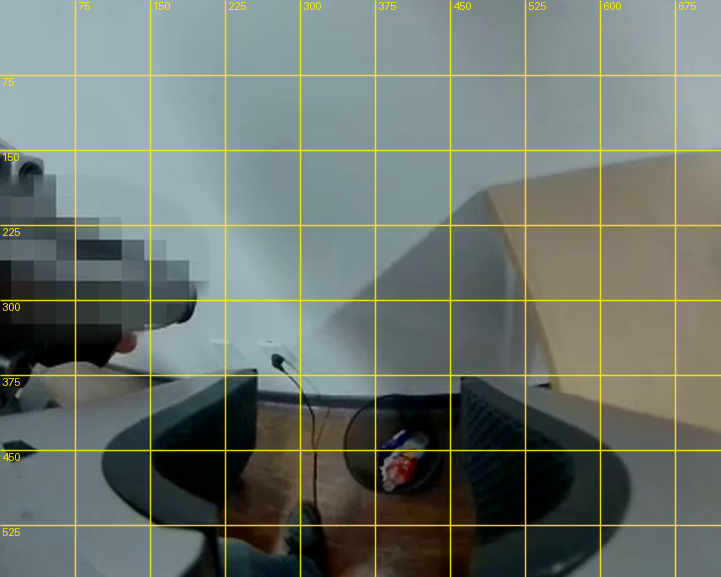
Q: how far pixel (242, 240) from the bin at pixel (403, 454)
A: ~705 millimetres
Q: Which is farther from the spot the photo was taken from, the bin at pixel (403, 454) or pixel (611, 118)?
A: the bin at pixel (403, 454)
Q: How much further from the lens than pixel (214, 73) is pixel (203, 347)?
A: ~587 millimetres
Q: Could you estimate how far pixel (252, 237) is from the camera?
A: ~492 millimetres
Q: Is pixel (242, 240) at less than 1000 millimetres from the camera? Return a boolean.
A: true
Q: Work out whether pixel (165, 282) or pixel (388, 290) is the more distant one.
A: pixel (388, 290)
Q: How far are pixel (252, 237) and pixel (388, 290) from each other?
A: ~275 millimetres
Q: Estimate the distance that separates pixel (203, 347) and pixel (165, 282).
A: ~906 millimetres
